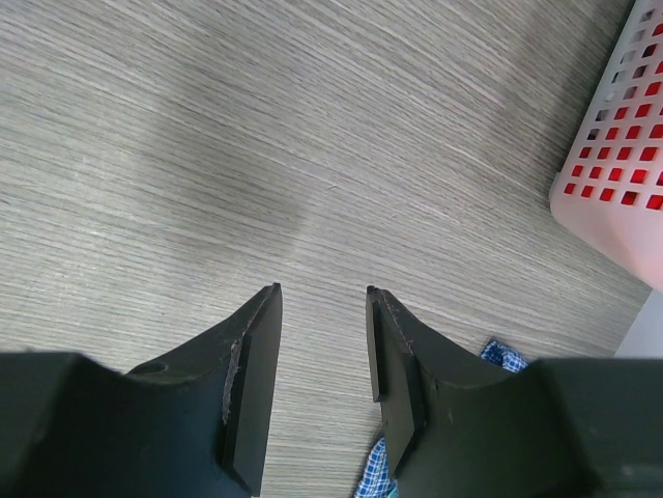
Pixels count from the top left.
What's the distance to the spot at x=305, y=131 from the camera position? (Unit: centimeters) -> 18.8 centimeters
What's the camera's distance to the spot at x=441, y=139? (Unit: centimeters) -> 21.5 centimeters
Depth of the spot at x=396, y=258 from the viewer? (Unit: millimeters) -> 228 millimeters
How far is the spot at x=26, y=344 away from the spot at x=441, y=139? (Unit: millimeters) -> 219 millimeters
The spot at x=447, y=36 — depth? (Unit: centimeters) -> 19.8 centimeters
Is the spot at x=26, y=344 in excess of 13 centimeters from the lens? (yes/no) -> yes
